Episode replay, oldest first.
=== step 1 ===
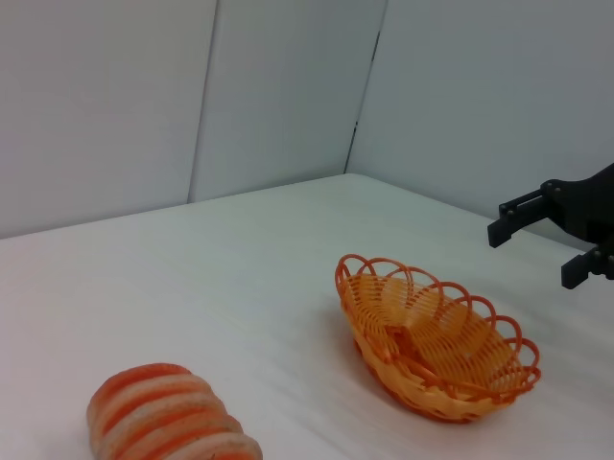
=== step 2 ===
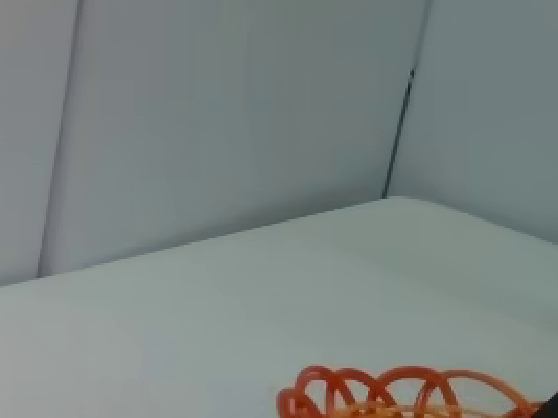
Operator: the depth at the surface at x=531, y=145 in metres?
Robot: 0.904 m.
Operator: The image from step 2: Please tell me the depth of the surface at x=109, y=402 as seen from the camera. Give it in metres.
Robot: 0.511 m.
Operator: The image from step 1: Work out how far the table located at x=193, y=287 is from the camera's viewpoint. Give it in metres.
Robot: 0.458 m.
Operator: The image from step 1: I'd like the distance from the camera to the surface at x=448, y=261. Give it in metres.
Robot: 0.645 m.
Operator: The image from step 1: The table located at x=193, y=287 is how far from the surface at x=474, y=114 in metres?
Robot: 0.557 m.
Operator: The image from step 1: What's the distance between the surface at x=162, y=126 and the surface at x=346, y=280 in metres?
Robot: 0.252 m.
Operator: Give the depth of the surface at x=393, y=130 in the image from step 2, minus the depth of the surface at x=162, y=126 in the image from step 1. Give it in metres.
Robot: 0.373 m.
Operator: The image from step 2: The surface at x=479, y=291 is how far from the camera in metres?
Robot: 0.750 m.
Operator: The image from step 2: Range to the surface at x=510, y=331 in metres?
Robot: 0.693 m.
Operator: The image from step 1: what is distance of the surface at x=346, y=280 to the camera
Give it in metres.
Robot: 0.441 m.
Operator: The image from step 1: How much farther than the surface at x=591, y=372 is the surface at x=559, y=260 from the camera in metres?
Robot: 0.269 m.
